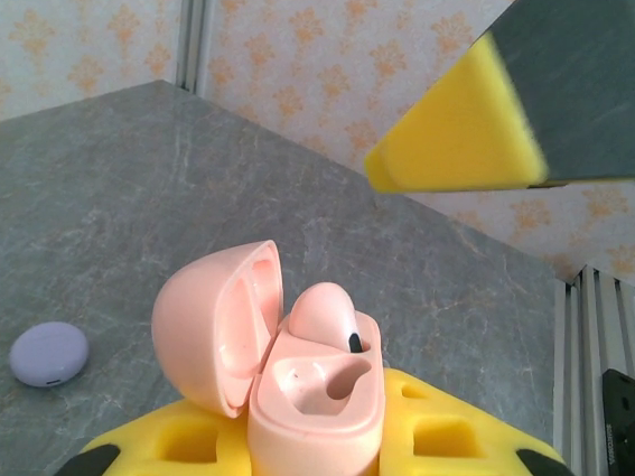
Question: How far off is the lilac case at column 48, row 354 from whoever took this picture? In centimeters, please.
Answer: 30.5 cm.

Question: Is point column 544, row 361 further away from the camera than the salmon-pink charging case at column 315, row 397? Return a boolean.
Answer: True

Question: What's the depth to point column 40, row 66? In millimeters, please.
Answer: 558 mm.

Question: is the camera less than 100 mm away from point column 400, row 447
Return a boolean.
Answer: True

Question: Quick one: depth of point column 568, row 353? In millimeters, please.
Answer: 511 mm.

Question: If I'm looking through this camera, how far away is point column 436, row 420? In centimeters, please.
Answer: 6.9 cm.

